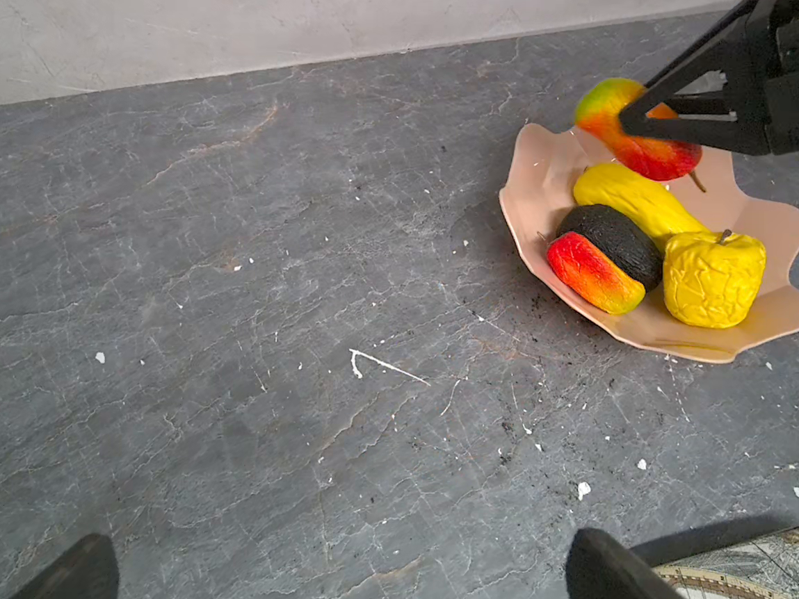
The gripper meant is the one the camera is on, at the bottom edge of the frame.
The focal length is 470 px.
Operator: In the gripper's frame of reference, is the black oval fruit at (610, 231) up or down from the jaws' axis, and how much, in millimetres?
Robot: down 39 mm
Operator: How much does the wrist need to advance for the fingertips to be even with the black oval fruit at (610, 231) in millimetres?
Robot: 313 mm
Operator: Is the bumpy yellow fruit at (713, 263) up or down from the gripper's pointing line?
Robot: down
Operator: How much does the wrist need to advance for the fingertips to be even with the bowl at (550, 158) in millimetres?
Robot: 400 mm
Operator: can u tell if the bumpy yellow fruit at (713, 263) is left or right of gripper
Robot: right
